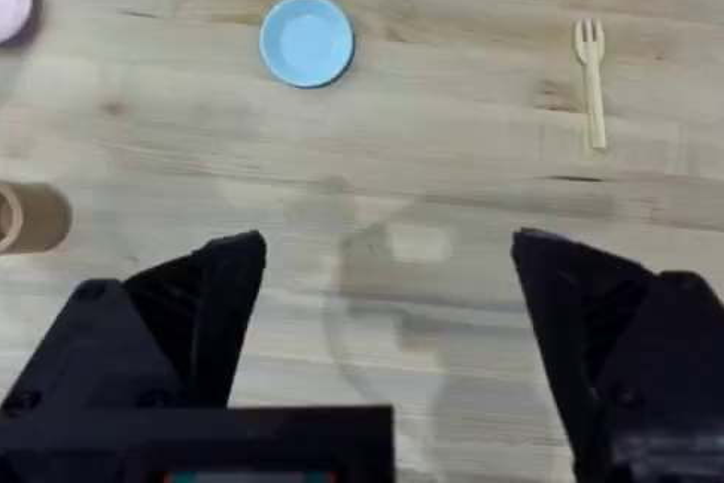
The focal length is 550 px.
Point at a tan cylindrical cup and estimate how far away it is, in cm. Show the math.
Location: (9, 216)
Edge pixels: (8, 182), (8, 252)
Size in the image = 252 - 182 = 70 px
Physical size: about 5.2 cm
Distance = focal length * physical size / size in the image = 550 * 5.2 / 70 = 40.9 cm
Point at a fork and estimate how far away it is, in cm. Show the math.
Location: (589, 30)
Edge pixels: (589, 19), (592, 148)
Size in the image = sqrt((592 - 589)^2 + (148 - 19)^2) = 129 px
Physical size: about 11.4 cm
Distance = focal length * physical size / size in the image = 550 * 11.4 / 129 = 48.6 cm
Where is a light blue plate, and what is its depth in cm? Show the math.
Location: (307, 40)
Edge pixels: (259, 41), (353, 41)
Size in the image = 353 - 259 = 94 px
Physical size: about 8.0 cm
Distance = focal length * physical size / size in the image = 550 * 8.0 / 94 = 46.8 cm
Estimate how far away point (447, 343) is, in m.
0.47
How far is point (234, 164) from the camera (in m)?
0.47
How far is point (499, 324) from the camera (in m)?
0.47
